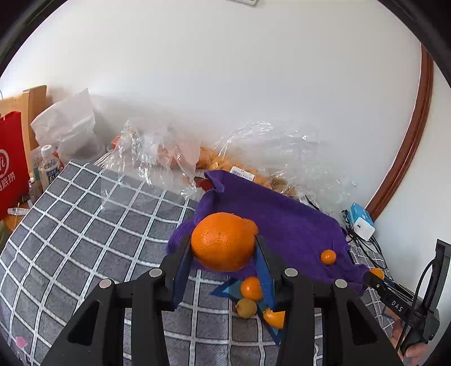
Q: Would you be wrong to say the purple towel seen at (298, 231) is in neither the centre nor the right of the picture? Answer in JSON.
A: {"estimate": "yes"}
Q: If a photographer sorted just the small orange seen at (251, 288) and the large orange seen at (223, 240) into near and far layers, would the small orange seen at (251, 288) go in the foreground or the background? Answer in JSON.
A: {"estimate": "the background"}
